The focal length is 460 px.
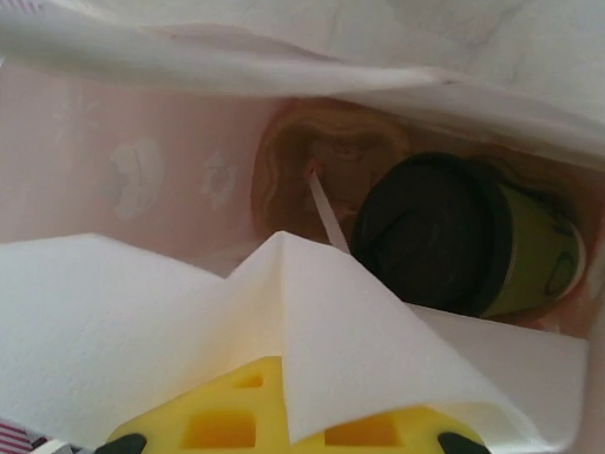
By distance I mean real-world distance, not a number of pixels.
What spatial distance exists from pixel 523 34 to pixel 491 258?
18.4 cm

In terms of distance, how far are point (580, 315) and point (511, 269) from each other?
12.4cm

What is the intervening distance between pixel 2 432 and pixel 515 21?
0.734 m

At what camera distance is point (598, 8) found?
0.286m

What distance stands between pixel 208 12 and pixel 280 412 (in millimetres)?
422

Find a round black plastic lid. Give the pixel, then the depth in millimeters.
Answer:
[427, 232], 221 millimeters

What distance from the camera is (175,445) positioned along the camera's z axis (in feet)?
0.204

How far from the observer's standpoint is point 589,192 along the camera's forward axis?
0.928 feet

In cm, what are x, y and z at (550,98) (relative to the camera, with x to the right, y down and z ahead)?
(16.2, -8.4, 30.5)

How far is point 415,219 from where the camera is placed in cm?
22.7

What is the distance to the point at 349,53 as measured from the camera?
1.189 ft

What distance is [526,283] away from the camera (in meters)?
0.225

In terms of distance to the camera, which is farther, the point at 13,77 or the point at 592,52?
the point at 592,52

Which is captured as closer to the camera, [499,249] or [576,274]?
[499,249]

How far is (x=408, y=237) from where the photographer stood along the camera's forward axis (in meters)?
0.230

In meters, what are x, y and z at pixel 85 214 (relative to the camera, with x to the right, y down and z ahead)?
(-0.095, -0.006, 0.198)

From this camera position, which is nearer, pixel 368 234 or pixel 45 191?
pixel 45 191

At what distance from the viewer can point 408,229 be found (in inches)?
9.06
